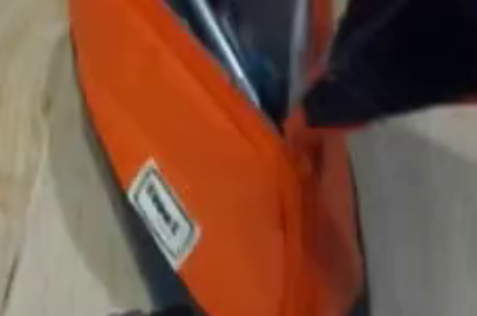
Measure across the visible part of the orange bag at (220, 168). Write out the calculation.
Actual span ≈ 15.5 cm
Endpoints: (71, 15), (353, 304)
Apparent span = √((353 - 71)² + (304 - 15)²) = 404 px
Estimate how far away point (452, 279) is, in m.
0.32
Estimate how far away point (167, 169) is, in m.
0.27
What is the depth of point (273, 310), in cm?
25.1
